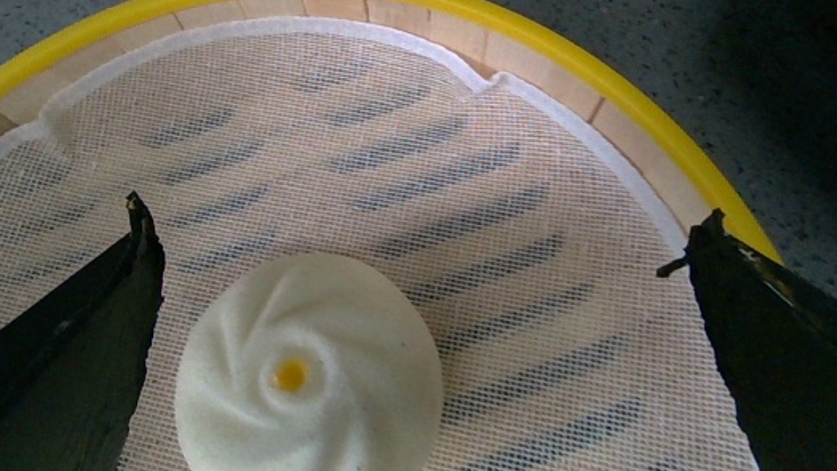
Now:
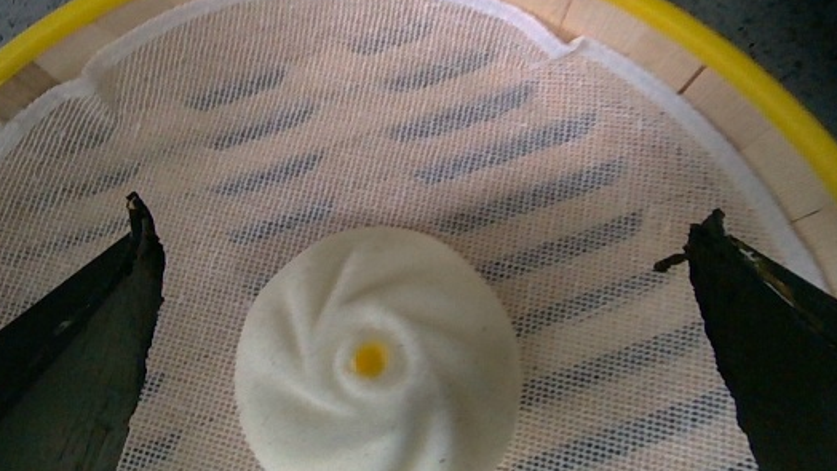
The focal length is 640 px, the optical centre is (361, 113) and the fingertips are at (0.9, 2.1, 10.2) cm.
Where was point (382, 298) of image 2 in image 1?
[305, 318]
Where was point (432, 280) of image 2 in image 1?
[355, 300]
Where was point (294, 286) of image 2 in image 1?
[228, 310]
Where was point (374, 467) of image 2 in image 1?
out of view
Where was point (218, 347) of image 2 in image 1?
[165, 372]
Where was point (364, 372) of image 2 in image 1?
[286, 387]
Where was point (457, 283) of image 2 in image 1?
[380, 303]
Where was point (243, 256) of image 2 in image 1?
[190, 284]
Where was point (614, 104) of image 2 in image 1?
[535, 134]
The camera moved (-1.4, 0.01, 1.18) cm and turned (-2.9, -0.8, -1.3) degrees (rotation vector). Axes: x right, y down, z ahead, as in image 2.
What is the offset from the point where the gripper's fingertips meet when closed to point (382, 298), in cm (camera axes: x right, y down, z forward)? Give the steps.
Match in image 1: (305, 318)
Lens distortion: small
Corrected for the turn = (305, 318) rotated by (2.9, 0.8, 1.3) degrees = (311, 281)
Parallax in x = 311 - 382 = -71 px
Pixels from centre = 311 - 361 = -50 px
Depth = (focal length * move right - pixels from centre * move ahead) / parallax = (640 * (-1.4) - (-50) * 1.18) / (-71) = (-896 - (-59)) / (-71) = -837 / (-71) = 11.8 cm
Right of the camera = (x - centre x) * depth / focal length = (382 - 361) * 11.8 / 640 = 0.4 cm
Down from the camera = (y - centre y) * depth / focal length = (298 - 113) * 11.8 / 640 = 3.4 cm
Offset = (right, down, depth) - fingertips = (0.4, 3.4, 11.8) - (0.9, 2.1, 10.2) = (-0.5, 1.3, 1.6) cm
Between the fingers? no
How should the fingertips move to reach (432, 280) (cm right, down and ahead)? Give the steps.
Match in image 1: (355, 300)
Lens distortion: small
Corrected for the turn = (355, 300) rotated by (2.9, 0.8, 1.3) degrees = (360, 265)
Parallax in x = 360 - 432 = -72 px
Pixels from centre = 360 - 361 = -1 px
Depth = (focal length * move right - pixels from centre * move ahead) / parallax = (640 * (-1.4) - (-1) * 1.18) / (-72) = (-896 - (-1.18)) / (-72) = -894.82 / (-72) = 12.4 cm
Right of the camera = (x - centre x) * depth / focal length = (432 - 361) * 12.4 / 640 = 1.4 cm
Down from the camera = (y - centre y) * depth / focal length = (280 - 113) * 12.4 / 640 = 3.2 cm
Offset = (right, down, depth) - fingertips = (1.4, 3.2, 12.4) - (0.9, 2.1, 10.2) = (0.5, 1.1, 2.2) cm
Between the fingers? no
